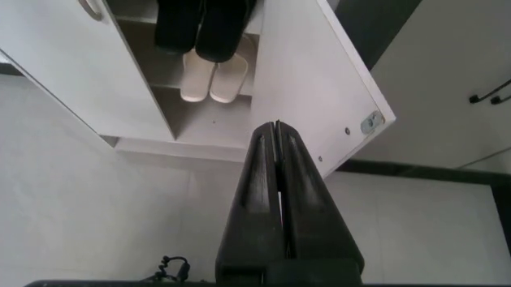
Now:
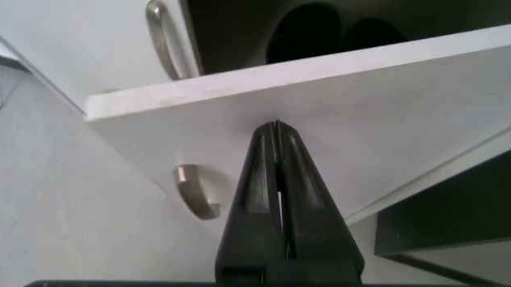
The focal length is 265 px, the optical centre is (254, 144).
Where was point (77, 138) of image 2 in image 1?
[18, 118]
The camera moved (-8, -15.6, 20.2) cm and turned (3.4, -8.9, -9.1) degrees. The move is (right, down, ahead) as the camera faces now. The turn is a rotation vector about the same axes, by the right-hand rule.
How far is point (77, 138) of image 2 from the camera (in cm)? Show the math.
Same point in image 1: (18, 118)
Lens distortion: small
Corrected for the turn = (18, 118) rotated by (-3.4, 8.9, 9.1) degrees = (89, 106)
Parallax in y = 106 − 138 = -32 px
Pixels from centre = 106 − 144 = -38 px
Depth = (focal length × move down − pixels from centre × move ahead) / parallax = (265 × (-15.6) − (-38) × 20.2) / (-32) = (-4134 − (-767.6)) / (-32) = -3366.4 / (-32) = 105.2 cm
